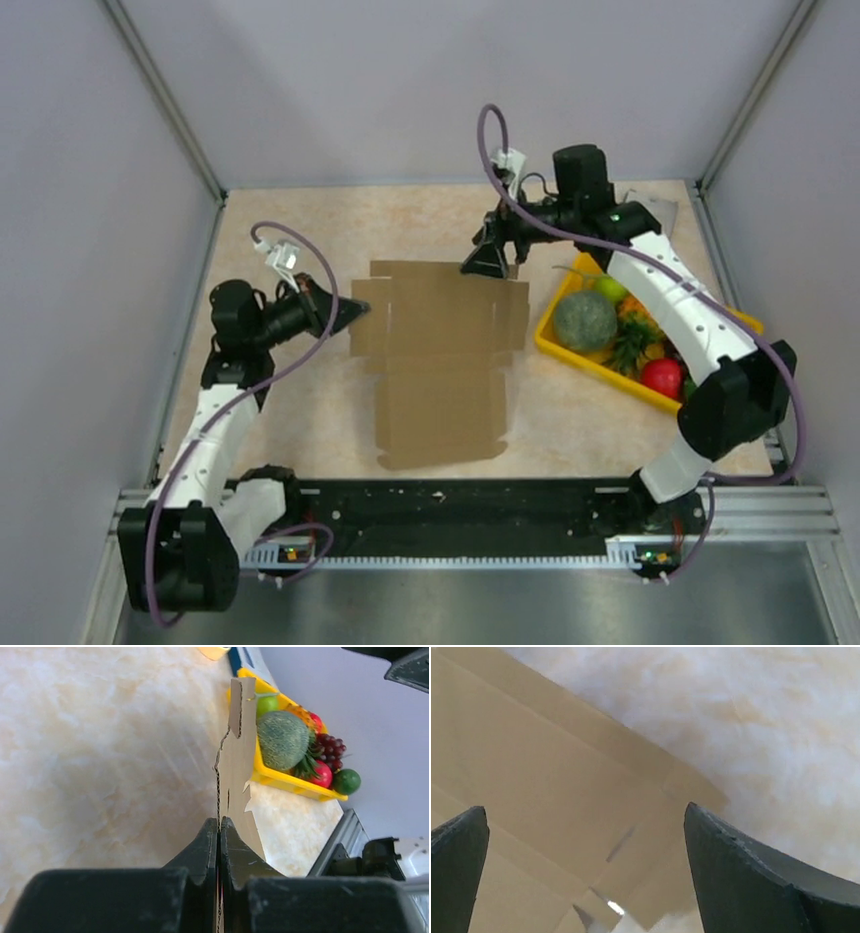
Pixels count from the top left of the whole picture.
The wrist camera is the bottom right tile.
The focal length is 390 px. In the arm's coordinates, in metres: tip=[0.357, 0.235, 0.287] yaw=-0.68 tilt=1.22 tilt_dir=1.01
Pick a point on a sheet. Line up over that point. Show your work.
Sheet: at (508, 778)
Where the gripper would land: (655, 854)
Error right in the image: about -0.110 m
Error up in the image: about 0.060 m
Image right, in the arm's axes = (cos(yaw), sin(yaw)) = (cos(-0.68), sin(-0.68)) = (0.778, -0.629)
Image up, in the arm's axes = (-sin(yaw), cos(yaw)) = (0.629, 0.778)
Move = error right * image right + error up * image up = -0.110 * (0.778, -0.629) + 0.060 * (0.629, 0.778) = (-0.048, 0.116) m
New position = tip + move = (0.357, 0.235) + (-0.048, 0.116) = (0.309, 0.351) m
Length of the move = sqrt((-0.048)^2 + 0.116^2) = 0.126 m
Lined up before moving (within 0.02 m)? 0.126 >= 0.02, so no
